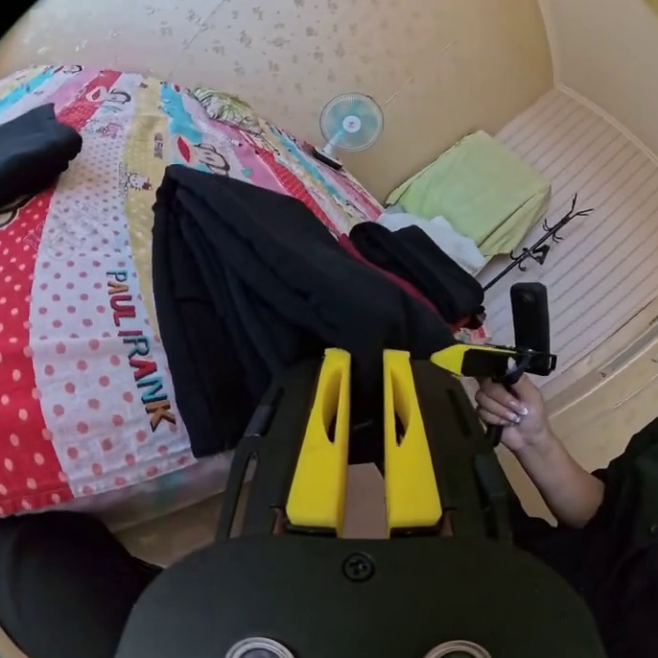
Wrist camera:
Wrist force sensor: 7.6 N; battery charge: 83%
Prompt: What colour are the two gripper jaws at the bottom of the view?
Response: The gripper jaws are yellow.

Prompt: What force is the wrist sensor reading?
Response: The wrist force sensor reads 7.6 N.

Prompt: Which one is deeper in the image, the spot at (478, 189) or the spot at (276, 590)?
Response: The farther one is the spot at (478, 189).

Prompt: does the spot at (585, 199) exceed 0.7 m in distance from the camera
Response: Yes

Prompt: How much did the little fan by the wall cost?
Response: Can't tell from the photo.

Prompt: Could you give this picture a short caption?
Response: Folding dark clothes on a colourful bed

